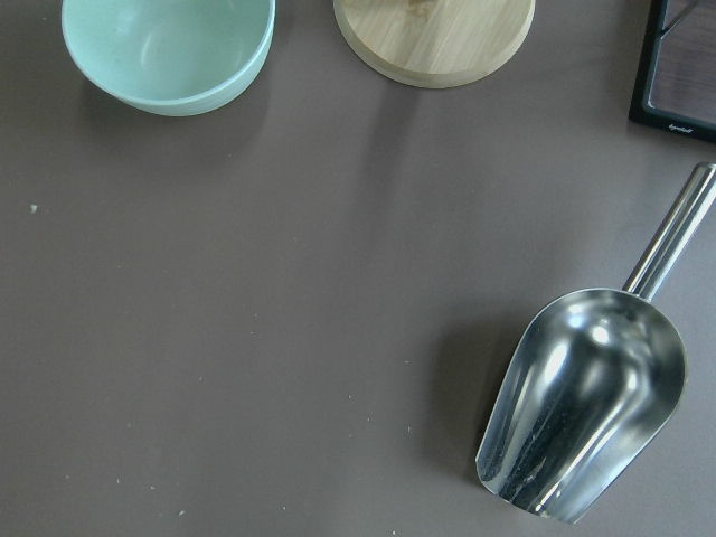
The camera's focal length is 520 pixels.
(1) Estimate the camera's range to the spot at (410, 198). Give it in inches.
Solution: 14.2 in
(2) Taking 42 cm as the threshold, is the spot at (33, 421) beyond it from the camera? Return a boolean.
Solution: false
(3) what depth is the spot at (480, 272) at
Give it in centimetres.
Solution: 35.1 cm
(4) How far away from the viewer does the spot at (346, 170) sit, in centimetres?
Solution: 36.5 cm
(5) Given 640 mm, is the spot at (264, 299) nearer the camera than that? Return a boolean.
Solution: true
